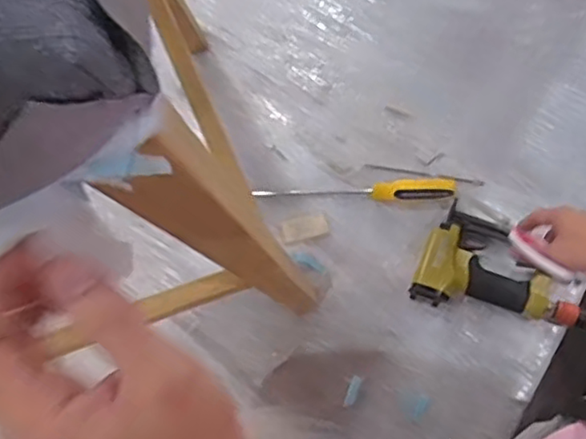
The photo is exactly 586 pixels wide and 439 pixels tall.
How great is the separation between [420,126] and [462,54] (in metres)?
0.133

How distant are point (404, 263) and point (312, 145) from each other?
0.214 metres

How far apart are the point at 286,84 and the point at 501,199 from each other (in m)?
0.351

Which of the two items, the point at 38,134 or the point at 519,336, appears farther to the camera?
the point at 519,336

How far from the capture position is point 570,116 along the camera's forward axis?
2.833ft

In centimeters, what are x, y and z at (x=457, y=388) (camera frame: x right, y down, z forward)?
(20.8, 21.3, 79.8)

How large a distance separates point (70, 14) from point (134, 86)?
0.116 feet

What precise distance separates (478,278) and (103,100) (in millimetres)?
656

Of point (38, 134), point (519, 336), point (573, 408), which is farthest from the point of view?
point (573, 408)

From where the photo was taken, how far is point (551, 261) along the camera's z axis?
0.624m

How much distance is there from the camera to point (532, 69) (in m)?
0.890

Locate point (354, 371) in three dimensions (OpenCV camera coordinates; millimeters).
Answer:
(81, 191, 822)

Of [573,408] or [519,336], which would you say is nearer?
[519,336]

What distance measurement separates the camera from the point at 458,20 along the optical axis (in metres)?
0.927

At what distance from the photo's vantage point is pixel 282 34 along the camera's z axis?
3.164ft

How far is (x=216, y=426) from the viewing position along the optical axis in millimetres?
280

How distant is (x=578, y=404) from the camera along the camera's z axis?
1280mm

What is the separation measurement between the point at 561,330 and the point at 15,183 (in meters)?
0.711

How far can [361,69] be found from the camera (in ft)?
3.049

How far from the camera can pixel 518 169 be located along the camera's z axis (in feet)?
2.805

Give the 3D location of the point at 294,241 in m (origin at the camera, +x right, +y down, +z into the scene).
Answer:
(0.006, 0.028, 0.857)

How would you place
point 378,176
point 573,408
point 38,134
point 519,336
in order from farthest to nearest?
point 573,408
point 378,176
point 519,336
point 38,134

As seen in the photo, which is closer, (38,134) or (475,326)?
(38,134)
